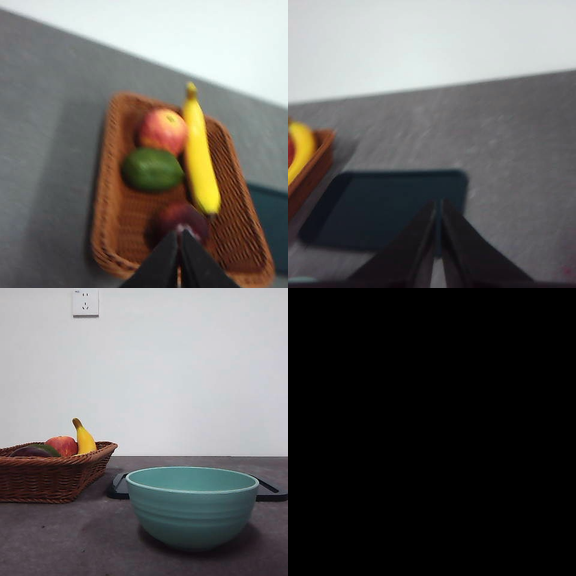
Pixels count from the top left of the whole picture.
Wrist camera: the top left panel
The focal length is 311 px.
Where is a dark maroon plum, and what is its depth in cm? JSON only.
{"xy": [183, 219], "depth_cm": 33.2}
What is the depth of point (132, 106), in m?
0.469
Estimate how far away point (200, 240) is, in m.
0.328
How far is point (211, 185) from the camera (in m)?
0.413
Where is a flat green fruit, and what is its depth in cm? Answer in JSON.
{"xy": [152, 168], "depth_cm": 37.8}
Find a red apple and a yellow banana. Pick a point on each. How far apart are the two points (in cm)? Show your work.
Red apple: pixel (162, 130), depth ~ 41.9 cm
Yellow banana: pixel (201, 157), depth ~ 44.3 cm
Difference across the image ~ 6.4 cm
Depth difference = 44.3 - 41.9 = 2.4 cm
Distance = sqrt(difference across the image**2 + depth difference**2) = sqrt(6.4**2 + 2.4**2) = 6.8 cm
